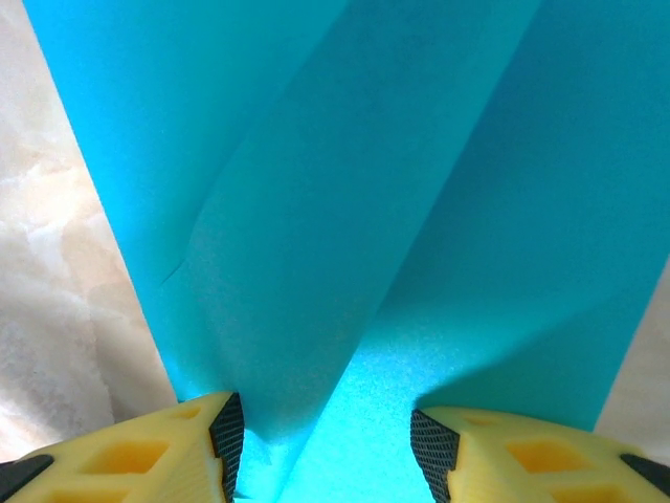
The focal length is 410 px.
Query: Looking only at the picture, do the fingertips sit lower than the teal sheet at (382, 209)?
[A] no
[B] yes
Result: [B]
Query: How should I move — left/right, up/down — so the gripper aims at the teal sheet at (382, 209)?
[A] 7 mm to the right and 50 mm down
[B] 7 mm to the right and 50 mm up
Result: [B]
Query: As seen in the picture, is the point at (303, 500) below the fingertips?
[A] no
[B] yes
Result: [B]
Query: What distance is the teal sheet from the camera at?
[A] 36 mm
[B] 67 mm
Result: [B]
